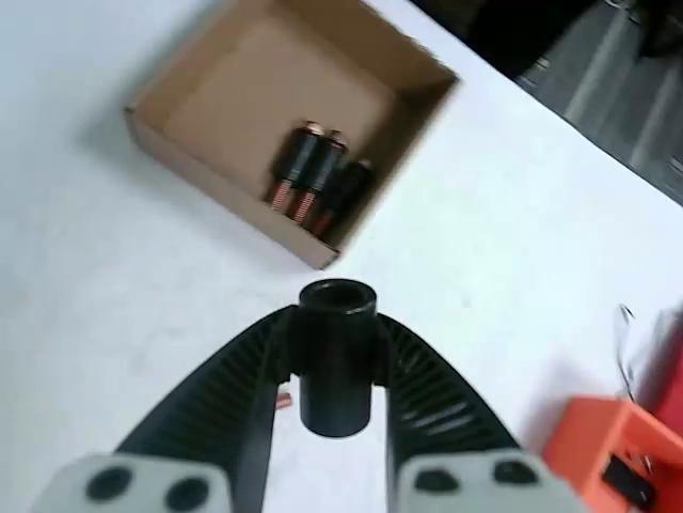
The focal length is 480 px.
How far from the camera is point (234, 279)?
12.20 inches

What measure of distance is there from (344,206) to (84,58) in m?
0.193

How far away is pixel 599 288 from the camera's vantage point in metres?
0.379

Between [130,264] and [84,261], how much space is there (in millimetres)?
25

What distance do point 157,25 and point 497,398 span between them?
13.71 inches

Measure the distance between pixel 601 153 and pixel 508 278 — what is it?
14.3cm

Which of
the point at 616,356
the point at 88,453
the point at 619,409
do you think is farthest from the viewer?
the point at 616,356

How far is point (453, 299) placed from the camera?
1.132ft

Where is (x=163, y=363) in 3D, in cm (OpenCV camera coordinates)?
(-11.3, 6.4, 29.0)

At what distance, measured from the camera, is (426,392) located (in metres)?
0.103

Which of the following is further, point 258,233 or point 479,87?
point 479,87

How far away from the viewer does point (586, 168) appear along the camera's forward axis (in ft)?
1.301

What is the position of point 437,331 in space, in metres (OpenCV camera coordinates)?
(0.060, 0.053, 0.337)

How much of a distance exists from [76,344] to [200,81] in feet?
0.608

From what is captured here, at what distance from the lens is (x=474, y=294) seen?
350 millimetres

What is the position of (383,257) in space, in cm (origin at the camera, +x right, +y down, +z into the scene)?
(2.3, 0.0, 33.8)

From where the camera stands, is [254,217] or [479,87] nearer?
[254,217]

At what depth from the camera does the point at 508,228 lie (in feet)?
1.208

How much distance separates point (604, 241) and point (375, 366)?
32.2 centimetres

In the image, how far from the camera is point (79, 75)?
31.0 centimetres

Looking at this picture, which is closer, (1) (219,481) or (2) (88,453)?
(1) (219,481)

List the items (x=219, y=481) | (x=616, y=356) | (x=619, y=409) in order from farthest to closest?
(x=616, y=356), (x=619, y=409), (x=219, y=481)

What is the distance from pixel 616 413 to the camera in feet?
1.015
